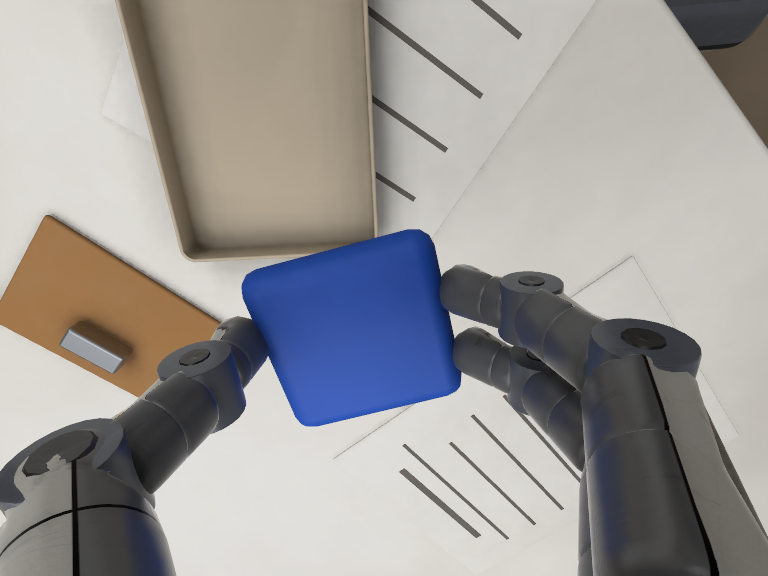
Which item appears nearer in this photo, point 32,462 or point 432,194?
point 32,462

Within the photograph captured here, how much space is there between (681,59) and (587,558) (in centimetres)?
35.5

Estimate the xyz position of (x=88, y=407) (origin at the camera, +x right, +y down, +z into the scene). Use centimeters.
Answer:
(-29.3, 11.8, 38.0)

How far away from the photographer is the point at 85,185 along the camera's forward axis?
11.73 inches

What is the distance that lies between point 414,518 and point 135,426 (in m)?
0.46

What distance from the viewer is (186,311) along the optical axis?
0.34 metres

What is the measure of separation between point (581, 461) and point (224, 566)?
1.845 ft

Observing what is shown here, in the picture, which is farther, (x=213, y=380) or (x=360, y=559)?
(x=360, y=559)

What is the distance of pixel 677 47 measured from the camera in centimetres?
27.7

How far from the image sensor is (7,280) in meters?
0.33

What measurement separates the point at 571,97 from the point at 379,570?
57.3 cm

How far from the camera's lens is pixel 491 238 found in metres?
0.33

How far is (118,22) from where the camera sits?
258 millimetres

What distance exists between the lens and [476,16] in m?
0.26

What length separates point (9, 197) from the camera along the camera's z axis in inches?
11.77

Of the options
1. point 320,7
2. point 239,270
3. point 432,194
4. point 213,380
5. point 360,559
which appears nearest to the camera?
point 213,380

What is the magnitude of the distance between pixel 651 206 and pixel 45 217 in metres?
0.49

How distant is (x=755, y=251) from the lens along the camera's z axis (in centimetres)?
34.4

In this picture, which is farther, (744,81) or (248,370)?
(744,81)

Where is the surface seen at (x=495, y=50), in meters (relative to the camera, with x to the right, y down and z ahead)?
(0.079, -0.168, 0.272)

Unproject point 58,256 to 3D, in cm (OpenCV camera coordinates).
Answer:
(-26.5, -2.6, 31.3)

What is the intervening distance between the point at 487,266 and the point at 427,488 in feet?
0.90

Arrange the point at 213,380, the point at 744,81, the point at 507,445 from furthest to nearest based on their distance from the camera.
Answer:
the point at 744,81
the point at 507,445
the point at 213,380
